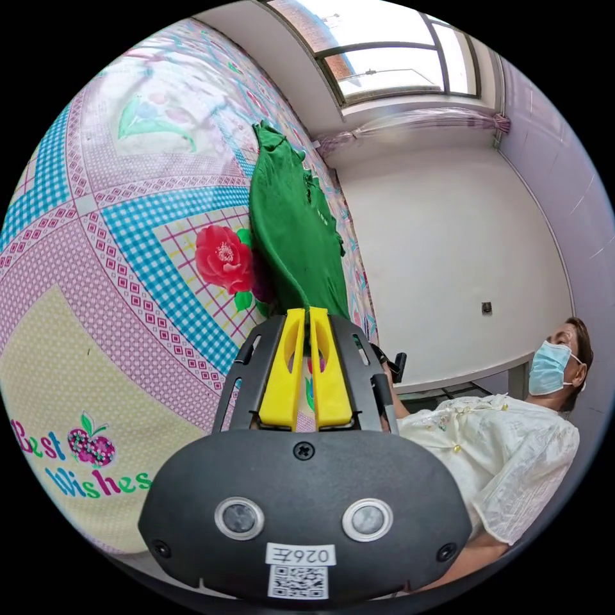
Given 3 meters, is the spot at pixel <388, 280> nearer the camera than that? (yes/no) -> yes
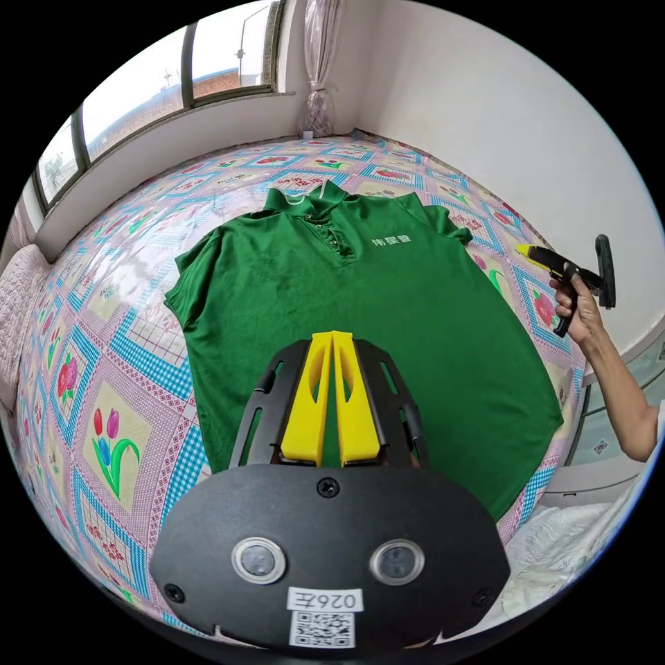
Given 0.7 meters, is the spot at pixel <490, 246> nearer the camera than that? (yes/no) -> yes
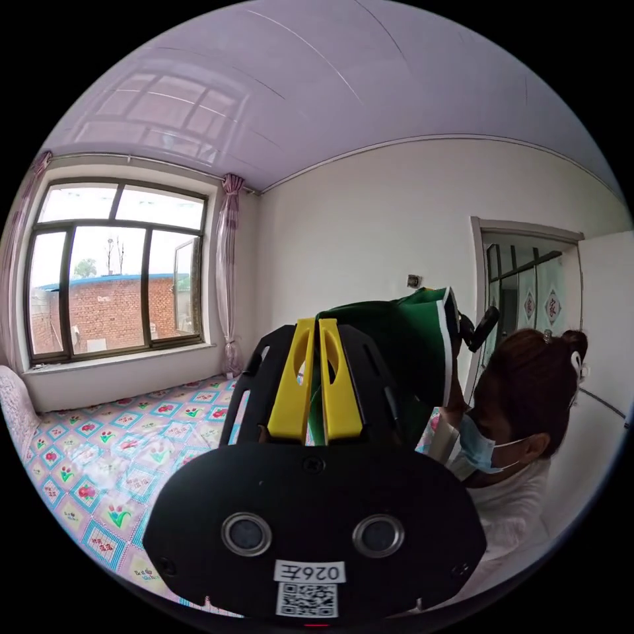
Given 3 meters, is the spot at pixel <338, 230> nearer the camera than that? (yes/no) -> yes
